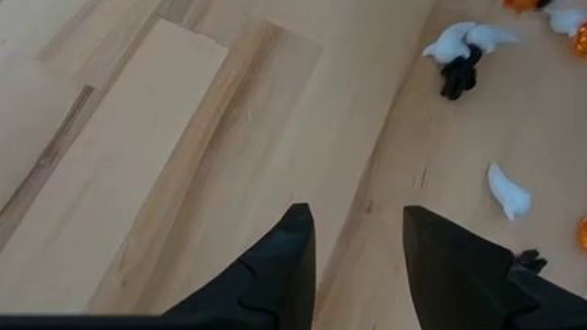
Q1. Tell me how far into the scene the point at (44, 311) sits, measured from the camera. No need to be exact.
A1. about 0.20 meters

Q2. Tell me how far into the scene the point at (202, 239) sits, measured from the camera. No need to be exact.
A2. about 0.22 meters

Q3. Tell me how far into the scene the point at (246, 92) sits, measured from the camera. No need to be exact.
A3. about 0.24 meters

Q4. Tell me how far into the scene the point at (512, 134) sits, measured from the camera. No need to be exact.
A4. about 0.25 meters

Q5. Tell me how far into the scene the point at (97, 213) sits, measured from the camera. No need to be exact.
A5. about 0.21 meters

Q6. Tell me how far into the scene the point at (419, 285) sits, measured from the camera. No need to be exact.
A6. about 0.09 meters

